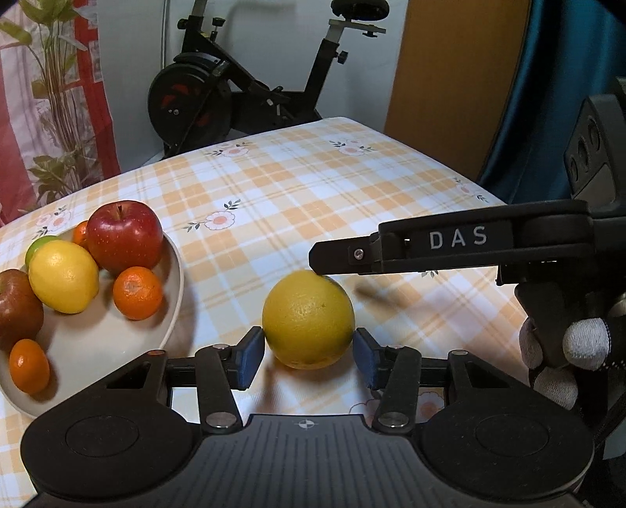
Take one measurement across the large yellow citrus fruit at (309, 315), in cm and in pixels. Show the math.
True size ≈ 5.1 cm
Edges: (289, 366), (325, 277)
Size in the image = √((325 − 289)² + (366 − 277)²) = 96 px
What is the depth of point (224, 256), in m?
0.24
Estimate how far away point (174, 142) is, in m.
1.23
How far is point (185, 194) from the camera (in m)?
0.31
